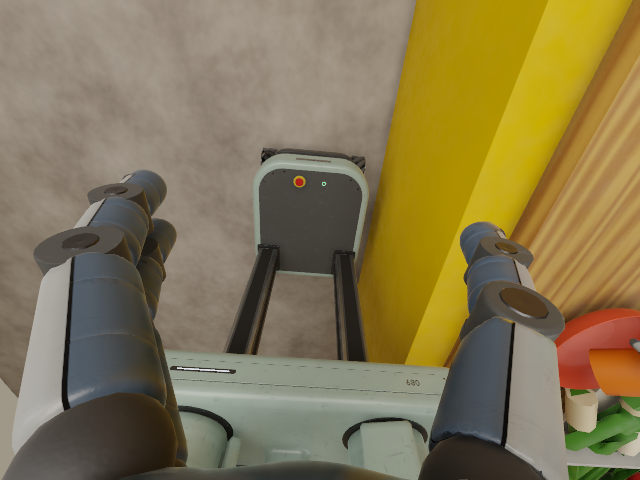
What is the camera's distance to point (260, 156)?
1321 mm

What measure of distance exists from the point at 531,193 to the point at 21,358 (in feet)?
10.93

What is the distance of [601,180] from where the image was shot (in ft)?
1.58

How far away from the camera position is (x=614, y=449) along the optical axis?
0.82 m

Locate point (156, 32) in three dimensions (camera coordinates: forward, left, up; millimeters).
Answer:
(1076, 633, 803)

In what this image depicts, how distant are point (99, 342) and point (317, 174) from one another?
1088mm

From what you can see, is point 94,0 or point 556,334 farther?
point 94,0

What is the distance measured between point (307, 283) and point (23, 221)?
1.60 m

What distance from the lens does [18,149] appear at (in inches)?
51.87

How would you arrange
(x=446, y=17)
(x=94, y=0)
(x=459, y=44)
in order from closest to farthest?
(x=459, y=44) < (x=446, y=17) < (x=94, y=0)

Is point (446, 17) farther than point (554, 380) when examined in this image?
Yes

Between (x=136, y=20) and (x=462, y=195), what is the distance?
1329 mm

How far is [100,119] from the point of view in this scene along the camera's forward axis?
124.4 cm

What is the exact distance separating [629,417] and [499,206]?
0.75m

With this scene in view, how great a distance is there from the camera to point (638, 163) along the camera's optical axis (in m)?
0.47

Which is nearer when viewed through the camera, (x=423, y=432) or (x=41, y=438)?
(x=41, y=438)

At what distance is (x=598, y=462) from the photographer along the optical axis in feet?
2.71

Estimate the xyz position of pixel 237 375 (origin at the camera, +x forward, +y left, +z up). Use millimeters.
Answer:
(463, 137, -225)

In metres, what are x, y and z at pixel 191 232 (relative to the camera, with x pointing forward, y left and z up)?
(1.546, 0.714, 0.042)

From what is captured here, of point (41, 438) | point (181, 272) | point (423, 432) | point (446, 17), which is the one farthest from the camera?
point (181, 272)

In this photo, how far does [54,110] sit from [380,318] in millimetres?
1683

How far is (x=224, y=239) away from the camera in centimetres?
156.7

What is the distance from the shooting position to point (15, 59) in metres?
1.13
